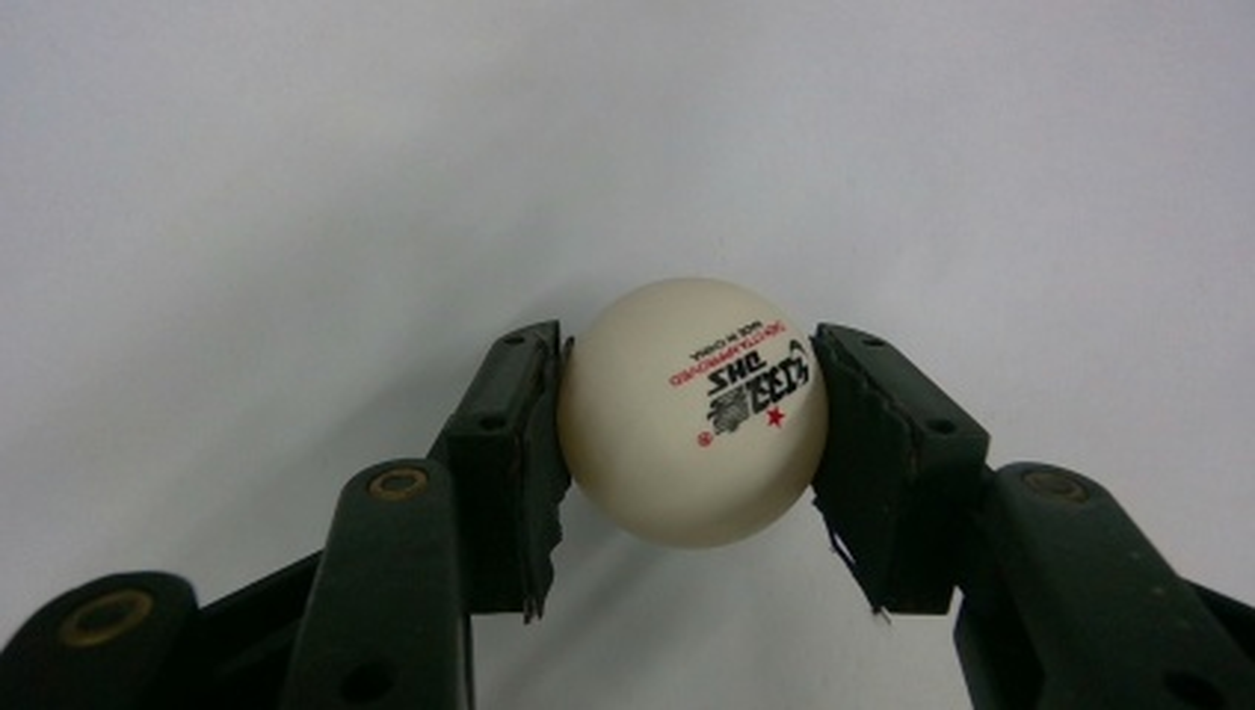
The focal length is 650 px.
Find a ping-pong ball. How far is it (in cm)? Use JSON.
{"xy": [691, 409], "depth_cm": 7.0}
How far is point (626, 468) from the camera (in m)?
0.072
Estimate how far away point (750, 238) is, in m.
0.145
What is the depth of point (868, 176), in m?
0.147
